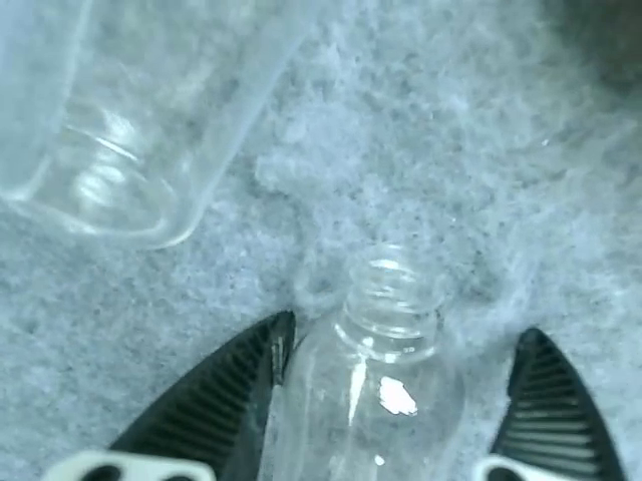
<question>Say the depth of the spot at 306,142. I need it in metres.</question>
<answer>0.103</answer>
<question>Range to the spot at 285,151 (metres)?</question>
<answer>0.104</answer>
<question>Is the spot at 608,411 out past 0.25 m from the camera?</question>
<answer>No.</answer>
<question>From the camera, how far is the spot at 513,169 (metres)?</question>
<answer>0.104</answer>
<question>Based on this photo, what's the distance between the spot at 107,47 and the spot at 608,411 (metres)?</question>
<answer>0.158</answer>
